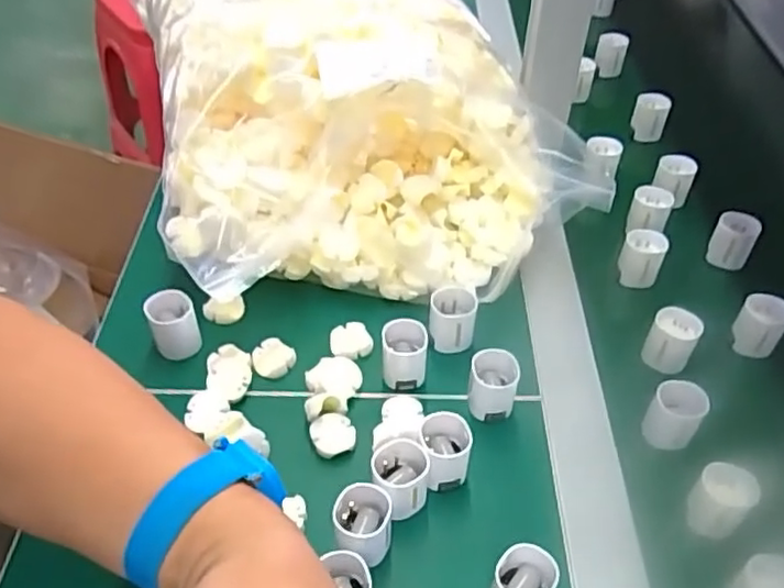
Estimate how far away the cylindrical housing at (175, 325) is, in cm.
45.3
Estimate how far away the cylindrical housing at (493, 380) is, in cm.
43.2
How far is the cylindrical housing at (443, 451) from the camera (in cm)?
39.9
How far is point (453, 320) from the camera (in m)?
0.457
